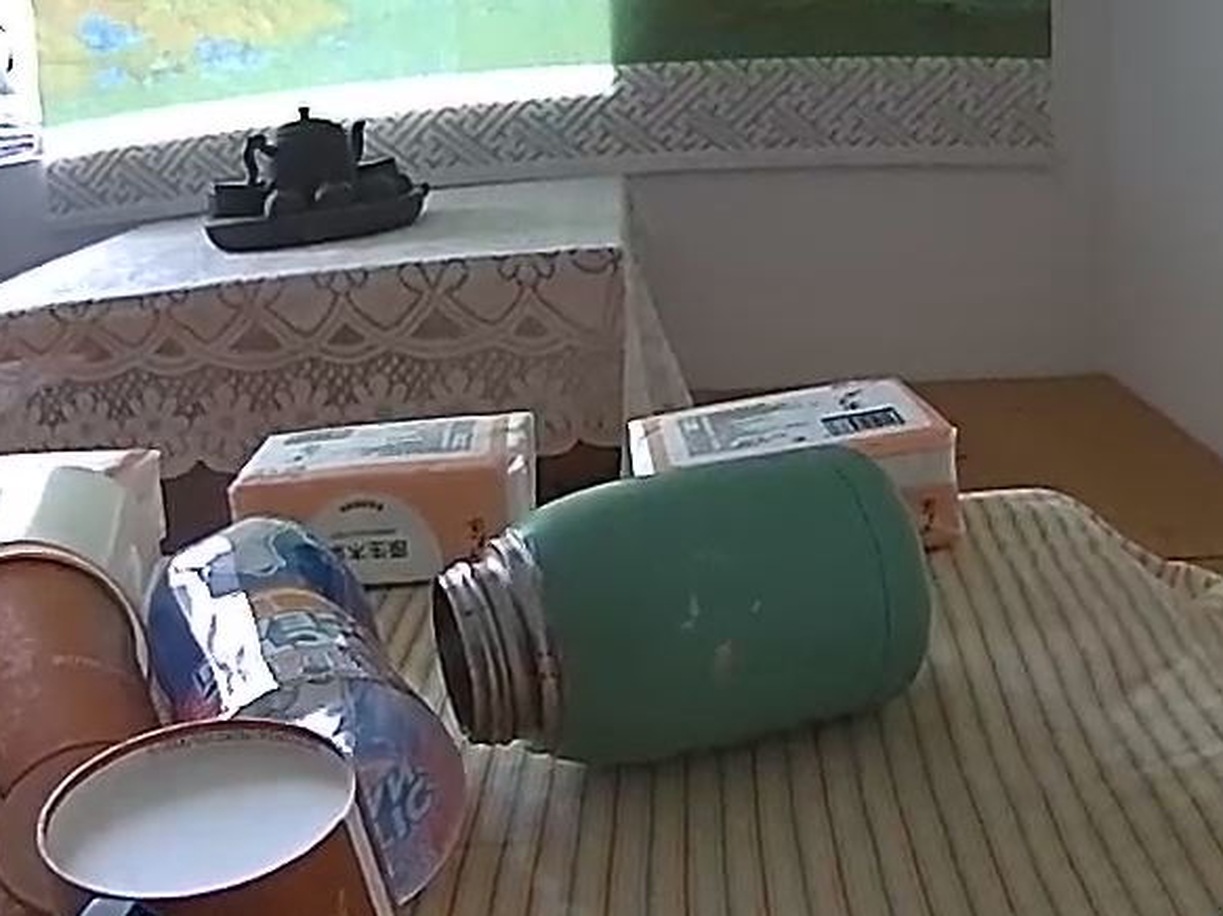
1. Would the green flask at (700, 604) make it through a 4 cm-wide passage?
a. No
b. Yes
a. No
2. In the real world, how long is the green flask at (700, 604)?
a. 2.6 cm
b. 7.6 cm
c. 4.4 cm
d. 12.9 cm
d. 12.9 cm
